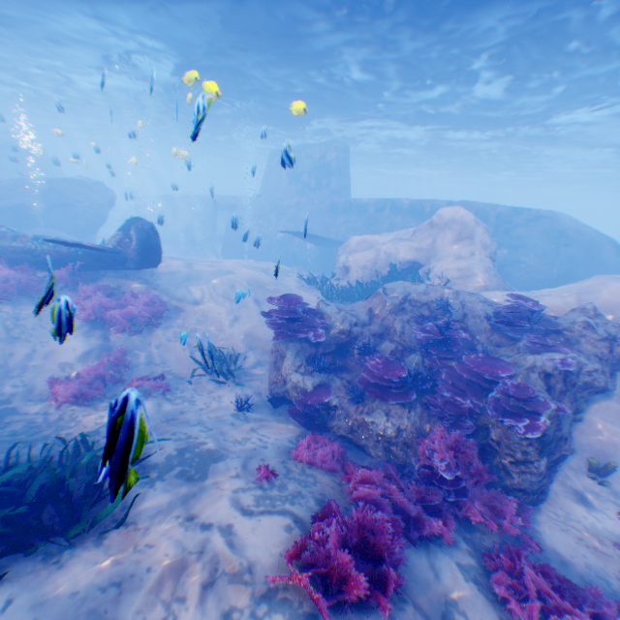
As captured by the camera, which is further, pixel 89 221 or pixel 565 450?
pixel 89 221

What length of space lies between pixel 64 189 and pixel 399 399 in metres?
26.6

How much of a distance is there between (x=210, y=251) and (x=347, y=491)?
29897mm

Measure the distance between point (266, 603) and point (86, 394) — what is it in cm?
682

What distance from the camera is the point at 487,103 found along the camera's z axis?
1959 cm

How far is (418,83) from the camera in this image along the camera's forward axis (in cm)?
1781

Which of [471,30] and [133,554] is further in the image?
[471,30]

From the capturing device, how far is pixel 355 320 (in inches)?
364

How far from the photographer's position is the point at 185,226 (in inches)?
1309

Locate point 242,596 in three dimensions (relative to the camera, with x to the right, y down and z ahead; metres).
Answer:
(-0.72, 3.08, 3.33)

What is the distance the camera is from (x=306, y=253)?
2522 cm

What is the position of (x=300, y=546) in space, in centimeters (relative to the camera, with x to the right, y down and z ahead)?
(-11, 292, 382)

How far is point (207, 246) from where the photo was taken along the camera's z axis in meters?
31.8

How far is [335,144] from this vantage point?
1031 inches

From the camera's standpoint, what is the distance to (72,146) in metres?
57.7

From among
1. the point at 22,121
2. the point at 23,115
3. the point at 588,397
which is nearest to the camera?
the point at 588,397

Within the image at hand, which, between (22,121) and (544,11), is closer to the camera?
(544,11)

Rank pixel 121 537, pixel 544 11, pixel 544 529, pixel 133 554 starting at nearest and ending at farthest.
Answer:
pixel 133 554 → pixel 121 537 → pixel 544 529 → pixel 544 11

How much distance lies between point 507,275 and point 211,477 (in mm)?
19043

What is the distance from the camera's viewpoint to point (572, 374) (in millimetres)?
6828

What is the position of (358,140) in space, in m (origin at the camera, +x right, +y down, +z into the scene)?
(5.12, -17.69, 32.44)

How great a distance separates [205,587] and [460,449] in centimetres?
447

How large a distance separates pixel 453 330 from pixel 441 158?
122 ft
